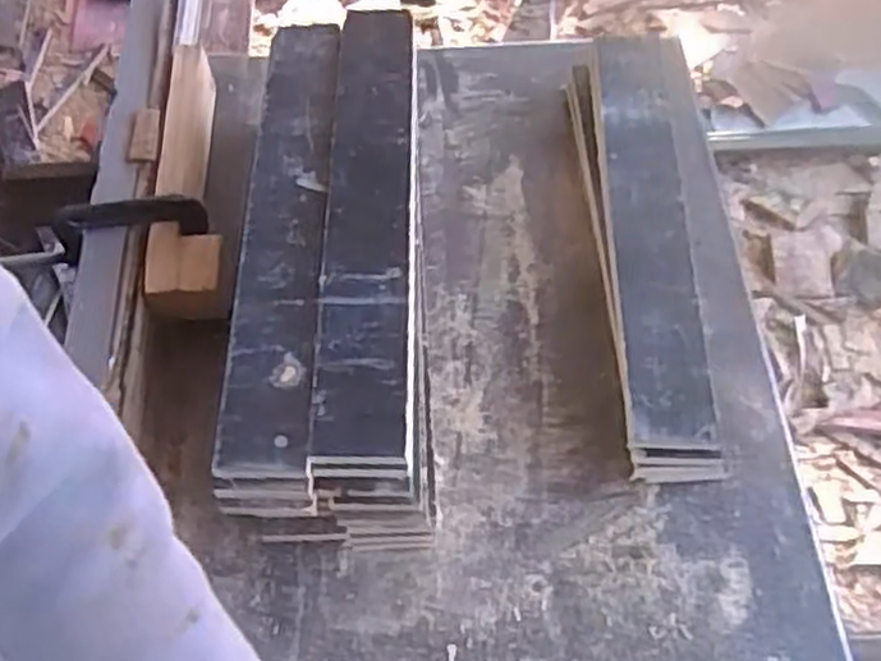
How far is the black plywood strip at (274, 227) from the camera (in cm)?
66.5
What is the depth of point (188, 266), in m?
0.735
